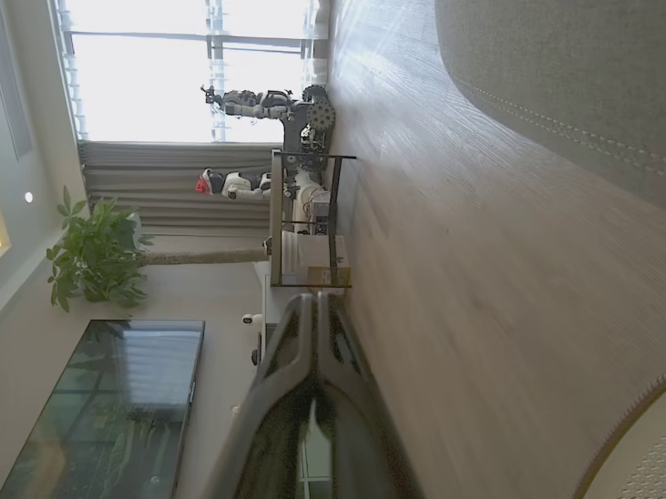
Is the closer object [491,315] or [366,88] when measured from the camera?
[491,315]

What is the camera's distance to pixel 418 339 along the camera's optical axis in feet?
4.88

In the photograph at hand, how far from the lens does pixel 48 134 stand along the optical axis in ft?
11.68

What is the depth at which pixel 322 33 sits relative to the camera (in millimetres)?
3321

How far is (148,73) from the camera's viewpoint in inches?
136.94

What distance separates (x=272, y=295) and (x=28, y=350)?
5.095 feet

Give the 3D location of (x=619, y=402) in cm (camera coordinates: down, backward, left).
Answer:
(20.9, -63.6, -39.0)

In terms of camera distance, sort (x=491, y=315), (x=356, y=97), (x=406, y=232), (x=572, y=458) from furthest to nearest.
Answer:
(x=356, y=97)
(x=406, y=232)
(x=491, y=315)
(x=572, y=458)

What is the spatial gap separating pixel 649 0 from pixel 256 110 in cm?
311.0

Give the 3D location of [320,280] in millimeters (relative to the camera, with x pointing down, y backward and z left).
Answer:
(164, -2444, 70)

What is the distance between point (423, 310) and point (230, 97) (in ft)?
7.68

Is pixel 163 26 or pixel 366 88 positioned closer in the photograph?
pixel 366 88

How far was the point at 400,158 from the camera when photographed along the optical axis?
162.2 centimetres

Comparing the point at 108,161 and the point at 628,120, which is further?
the point at 108,161

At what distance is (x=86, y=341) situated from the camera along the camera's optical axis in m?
2.61

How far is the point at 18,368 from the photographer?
8.308ft

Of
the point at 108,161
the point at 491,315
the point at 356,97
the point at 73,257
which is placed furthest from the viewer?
the point at 108,161

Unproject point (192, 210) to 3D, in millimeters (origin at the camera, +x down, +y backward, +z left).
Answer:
(-327, -3768, 1189)

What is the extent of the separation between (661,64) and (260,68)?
364.9cm

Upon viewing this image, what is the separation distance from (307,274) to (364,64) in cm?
110.9

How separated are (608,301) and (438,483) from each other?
90.9cm

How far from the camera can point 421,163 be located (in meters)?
1.41

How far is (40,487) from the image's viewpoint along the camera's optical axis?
1883 mm
